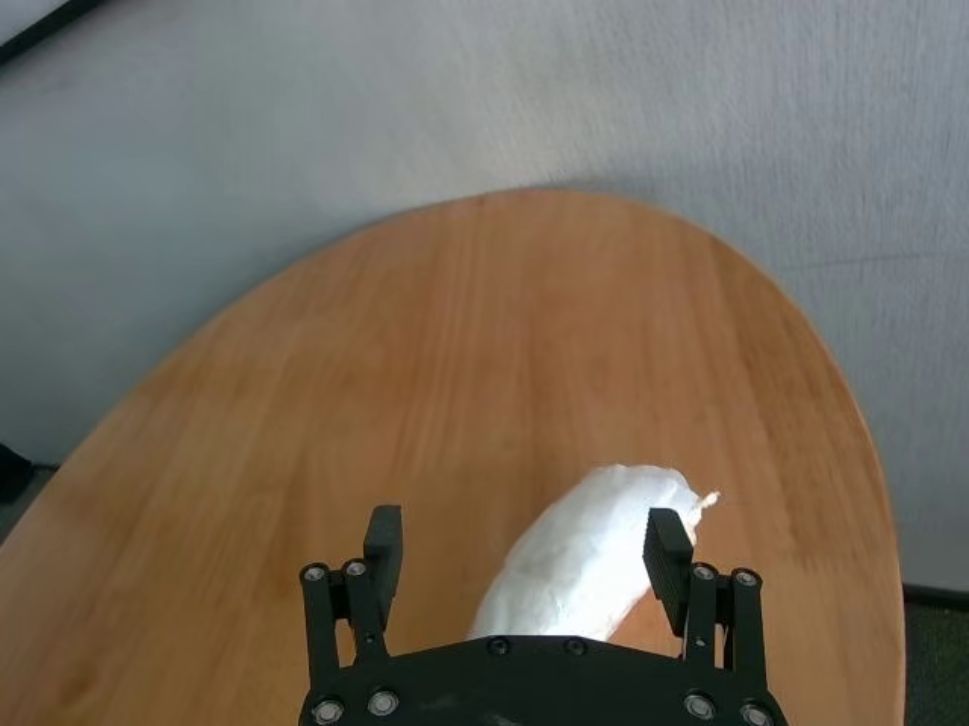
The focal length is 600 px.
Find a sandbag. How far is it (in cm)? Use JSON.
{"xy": [591, 567], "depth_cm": 21.0}
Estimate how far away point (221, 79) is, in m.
0.498
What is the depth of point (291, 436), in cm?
40.2
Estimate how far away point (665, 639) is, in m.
0.223
